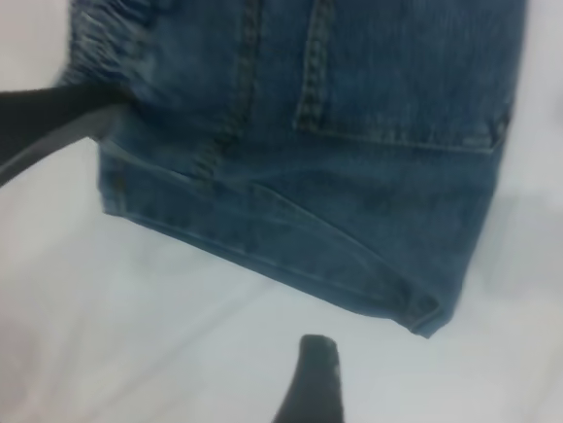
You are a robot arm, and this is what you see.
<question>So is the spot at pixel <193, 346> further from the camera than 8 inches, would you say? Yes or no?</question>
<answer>Yes</answer>
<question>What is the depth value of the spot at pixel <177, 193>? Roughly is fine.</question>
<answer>15 inches</answer>
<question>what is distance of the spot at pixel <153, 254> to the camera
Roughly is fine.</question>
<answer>16 inches</answer>
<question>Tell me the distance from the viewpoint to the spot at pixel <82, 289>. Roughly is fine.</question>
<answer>17 inches</answer>
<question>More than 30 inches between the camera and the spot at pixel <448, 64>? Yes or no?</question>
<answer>No</answer>
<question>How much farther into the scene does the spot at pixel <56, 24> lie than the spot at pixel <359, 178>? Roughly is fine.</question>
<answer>3 inches</answer>
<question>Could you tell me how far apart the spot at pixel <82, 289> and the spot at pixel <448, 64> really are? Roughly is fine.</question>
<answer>12 inches</answer>
